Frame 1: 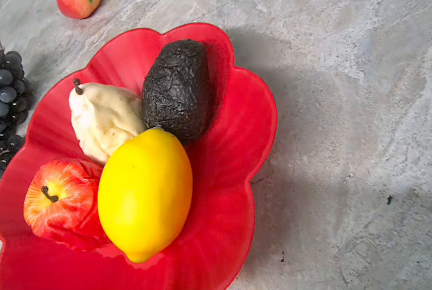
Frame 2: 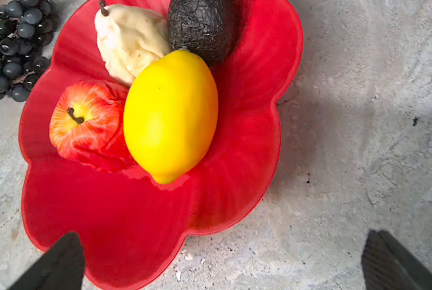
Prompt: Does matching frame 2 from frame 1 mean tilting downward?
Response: yes

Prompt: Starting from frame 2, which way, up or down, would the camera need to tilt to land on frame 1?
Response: up

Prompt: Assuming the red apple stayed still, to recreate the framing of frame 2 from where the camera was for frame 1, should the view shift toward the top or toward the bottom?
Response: toward the bottom

